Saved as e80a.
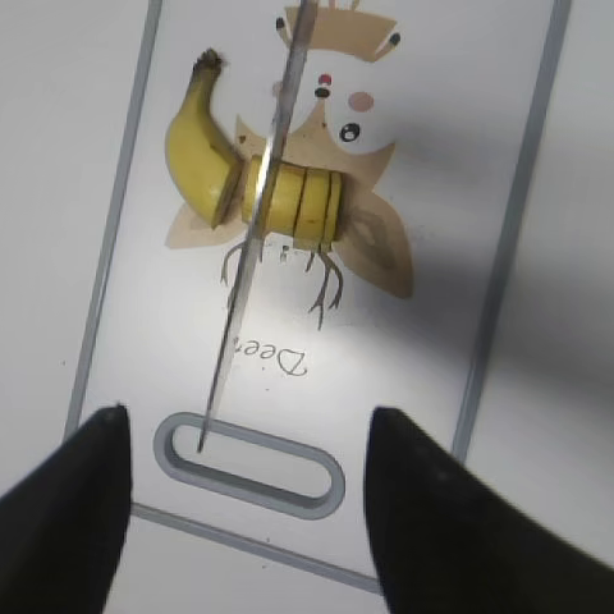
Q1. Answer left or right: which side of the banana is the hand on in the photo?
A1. Right

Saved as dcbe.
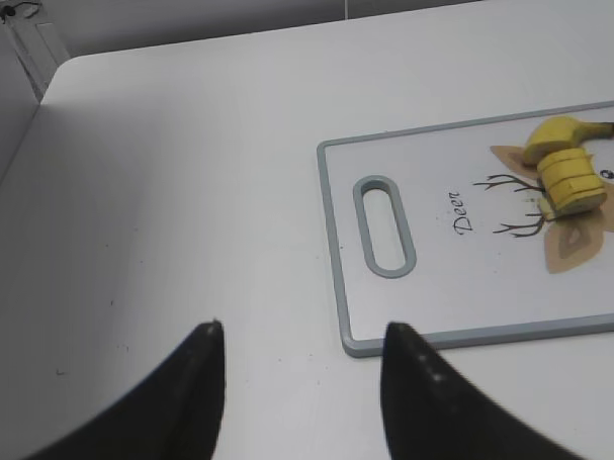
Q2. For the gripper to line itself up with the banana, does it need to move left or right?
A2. Right

